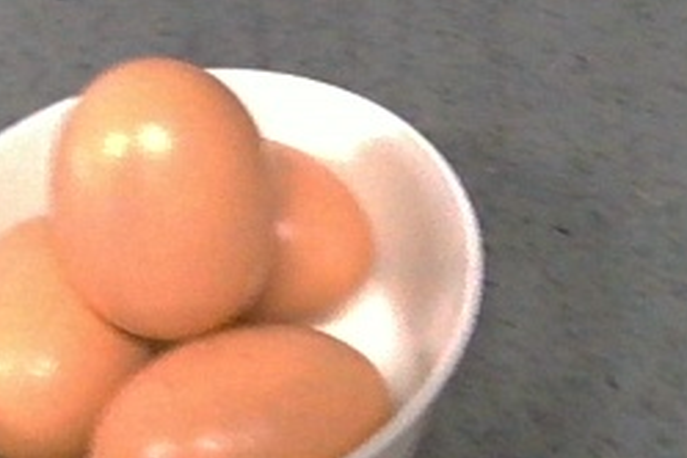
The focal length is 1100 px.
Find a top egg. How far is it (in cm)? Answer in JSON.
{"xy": [161, 197], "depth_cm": 18.6}
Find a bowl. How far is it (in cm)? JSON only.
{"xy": [406, 321], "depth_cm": 23.5}
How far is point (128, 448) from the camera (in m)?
0.193
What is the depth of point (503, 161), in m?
0.293
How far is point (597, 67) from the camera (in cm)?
31.7
